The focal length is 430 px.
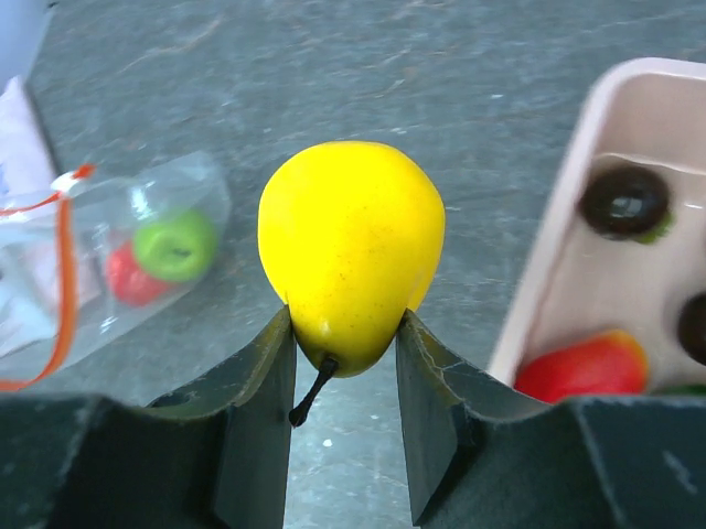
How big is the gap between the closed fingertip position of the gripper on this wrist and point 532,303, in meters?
0.17

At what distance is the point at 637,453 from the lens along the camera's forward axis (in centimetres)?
3.2

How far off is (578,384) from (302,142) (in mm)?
378

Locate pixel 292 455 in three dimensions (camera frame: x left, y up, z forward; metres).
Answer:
(0.061, -0.193, 0.435)

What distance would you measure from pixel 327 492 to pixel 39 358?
0.923 ft

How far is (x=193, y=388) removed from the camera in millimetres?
81

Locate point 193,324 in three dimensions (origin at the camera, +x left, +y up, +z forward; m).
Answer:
(0.185, -0.068, 0.500)

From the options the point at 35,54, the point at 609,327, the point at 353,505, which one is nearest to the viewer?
the point at 609,327

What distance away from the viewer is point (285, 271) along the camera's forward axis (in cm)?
13.5

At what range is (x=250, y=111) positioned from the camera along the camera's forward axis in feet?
1.78

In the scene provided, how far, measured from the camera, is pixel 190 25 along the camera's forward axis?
1.982 feet

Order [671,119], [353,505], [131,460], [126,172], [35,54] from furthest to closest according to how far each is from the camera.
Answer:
[35,54] > [126,172] > [353,505] > [671,119] > [131,460]

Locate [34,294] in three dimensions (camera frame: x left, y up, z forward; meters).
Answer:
(0.254, -0.023, 0.340)

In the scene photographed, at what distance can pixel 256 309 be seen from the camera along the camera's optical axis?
481 millimetres

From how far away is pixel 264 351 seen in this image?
10.3 cm

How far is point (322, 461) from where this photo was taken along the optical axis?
0.42 meters

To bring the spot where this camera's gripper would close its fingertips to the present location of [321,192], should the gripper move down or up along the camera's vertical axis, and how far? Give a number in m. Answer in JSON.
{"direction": "up", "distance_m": 0.040}

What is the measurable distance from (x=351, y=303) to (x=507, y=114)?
397 millimetres

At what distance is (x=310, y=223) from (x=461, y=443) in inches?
3.43

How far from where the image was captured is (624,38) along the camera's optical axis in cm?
42.7

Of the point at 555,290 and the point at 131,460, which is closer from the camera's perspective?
the point at 131,460

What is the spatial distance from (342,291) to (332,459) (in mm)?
350

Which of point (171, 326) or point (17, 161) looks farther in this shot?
point (17, 161)

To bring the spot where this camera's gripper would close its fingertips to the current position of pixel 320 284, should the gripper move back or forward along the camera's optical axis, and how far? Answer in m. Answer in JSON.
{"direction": "back", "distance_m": 0.024}

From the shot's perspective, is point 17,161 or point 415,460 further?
point 17,161

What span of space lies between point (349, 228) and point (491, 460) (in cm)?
8.7

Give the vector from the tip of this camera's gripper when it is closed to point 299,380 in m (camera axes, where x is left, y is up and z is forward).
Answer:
(0.053, -0.102, 0.296)
